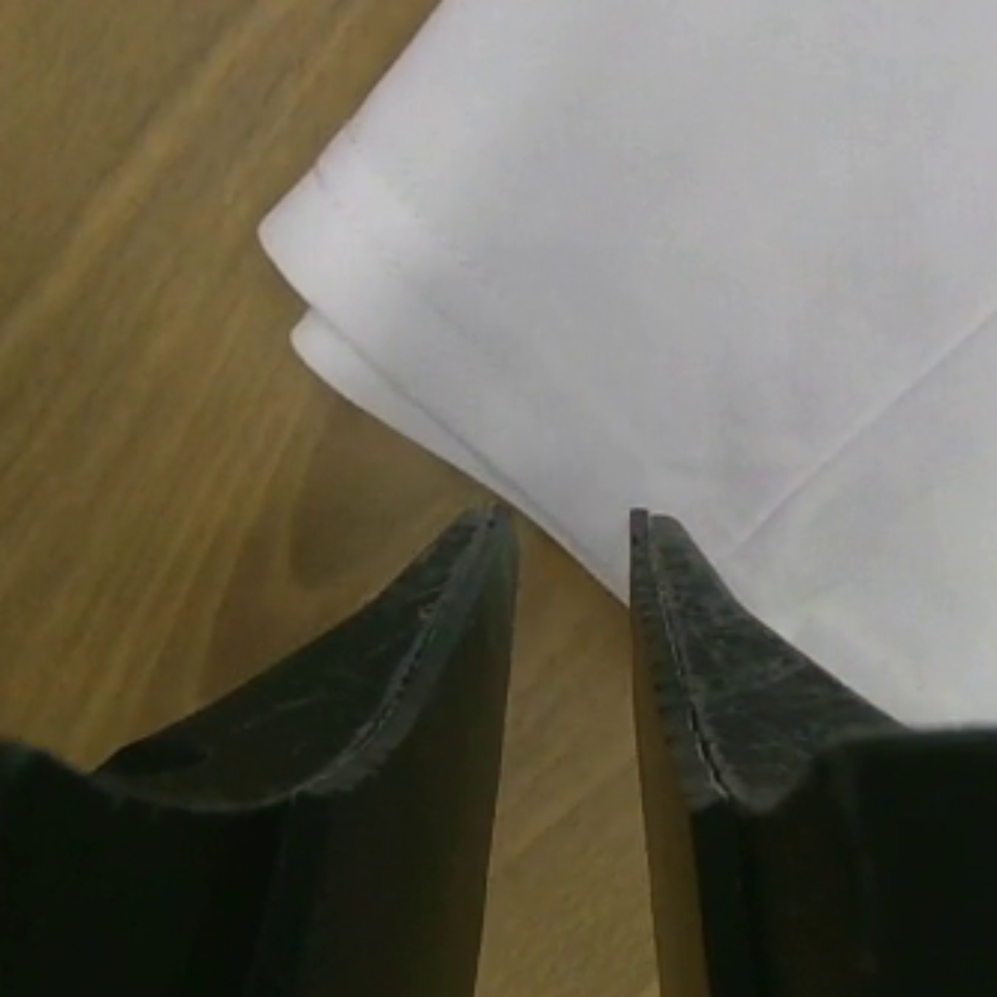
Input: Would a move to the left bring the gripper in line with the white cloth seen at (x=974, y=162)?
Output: no
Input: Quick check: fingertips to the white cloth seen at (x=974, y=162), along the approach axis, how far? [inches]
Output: 1.9 inches
